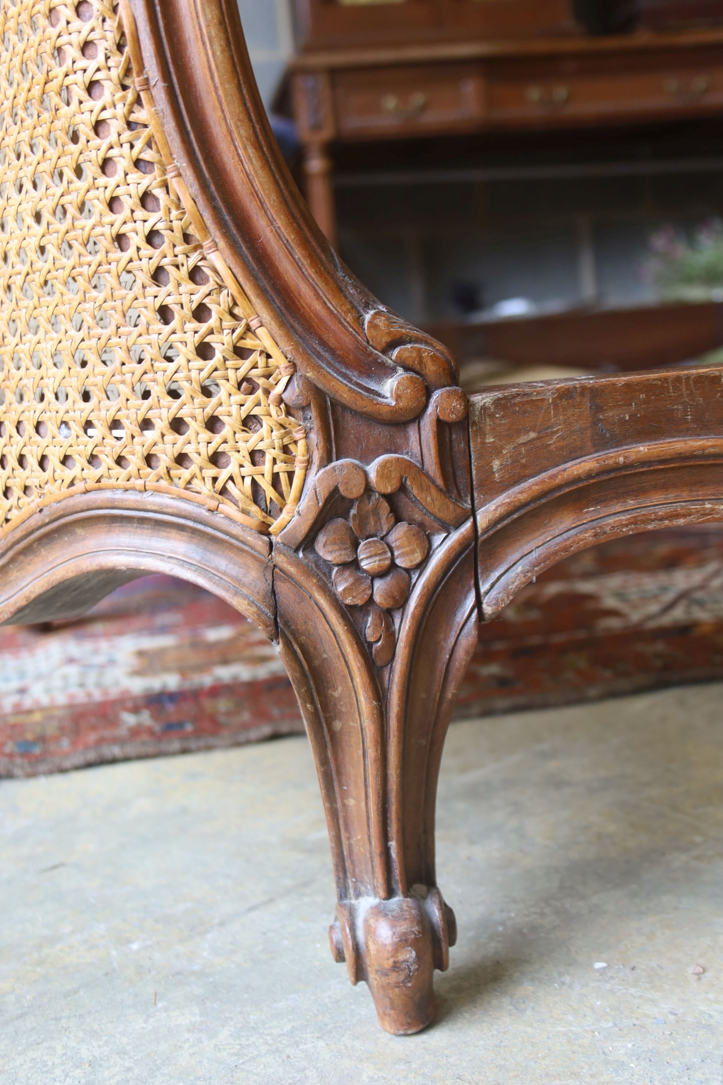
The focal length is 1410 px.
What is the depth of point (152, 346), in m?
0.49
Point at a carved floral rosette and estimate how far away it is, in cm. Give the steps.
Position in the image: (373, 565)
Edge pixels: (364, 494), (386, 665)
Size in the image = √((386 − 364)² + (665 − 494)²) = 172 px
Physical size ≈ 6.1 cm
Depth = focal length × physical size / size in the image = 1410 × 6.1 / 172 = 50.0 cm
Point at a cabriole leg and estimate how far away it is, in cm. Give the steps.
Position in the image: (383, 767)
Edge pixels: (396, 1032), (448, 537)
Size in the image = √((448 − 396)² + (1032 − 537)²) = 498 px
Physical size ≈ 17.7 cm
Depth = focal length × physical size / size in the image = 1410 × 17.7 / 498 = 50.1 cm
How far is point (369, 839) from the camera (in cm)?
50.5
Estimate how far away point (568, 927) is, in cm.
54.3
